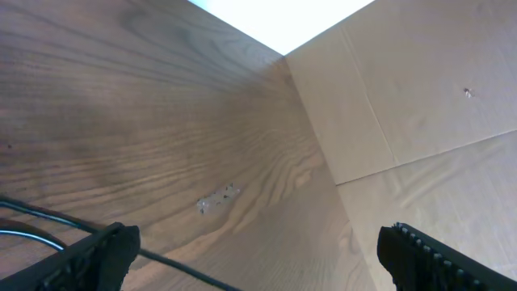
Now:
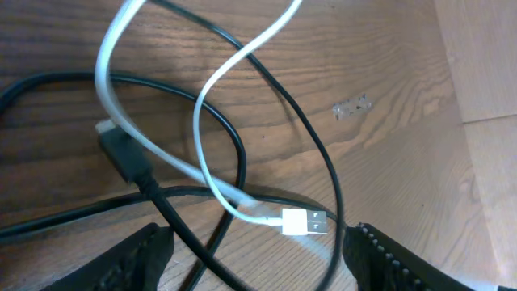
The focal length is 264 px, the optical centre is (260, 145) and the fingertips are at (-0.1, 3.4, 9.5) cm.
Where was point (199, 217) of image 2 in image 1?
out of view
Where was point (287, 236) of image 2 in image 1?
out of view
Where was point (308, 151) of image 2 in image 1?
[169, 252]
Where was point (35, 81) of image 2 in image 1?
out of view
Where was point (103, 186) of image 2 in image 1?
out of view
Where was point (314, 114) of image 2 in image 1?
[176, 214]
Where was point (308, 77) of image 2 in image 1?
[168, 180]
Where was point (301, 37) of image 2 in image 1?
[161, 145]
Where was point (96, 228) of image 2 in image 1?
out of view
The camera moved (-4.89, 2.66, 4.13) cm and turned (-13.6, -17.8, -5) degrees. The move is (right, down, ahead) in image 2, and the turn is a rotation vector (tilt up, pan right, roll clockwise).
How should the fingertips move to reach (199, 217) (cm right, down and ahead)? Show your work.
Match in image 1: out of view, so can't triangulate
Depth ≈ 14.7 cm
Right of the camera = (x - centre x) · depth / focal length = (199 - 260) · 14.7 / 264 = -3.4 cm
Down from the camera = (y - centre y) · depth / focal length = (217 - 145) · 14.7 / 264 = 4.0 cm
Offset = (right, down, depth) - fingertips = (-3.4, 4.0, 14.7) - (-0.1, 3.4, 9.5) = (-3.3, 0.6, 5.2) cm
Between the fingers? no
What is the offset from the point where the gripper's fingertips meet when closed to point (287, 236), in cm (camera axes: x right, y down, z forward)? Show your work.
Match in image 1: out of view, so can't triangulate
Depth ≈ 18.9 cm
Right of the camera = (x - centre x) · depth / focal length = (287 - 260) · 18.9 / 264 = 1.9 cm
Down from the camera = (y - centre y) · depth / focal length = (236 - 145) · 18.9 / 264 = 6.5 cm
Offset = (right, down, depth) - fingertips = (1.9, 6.5, 18.9) - (-0.1, 3.4, 9.5) = (2.0, 3.1, 9.4) cm
Between the fingers? no
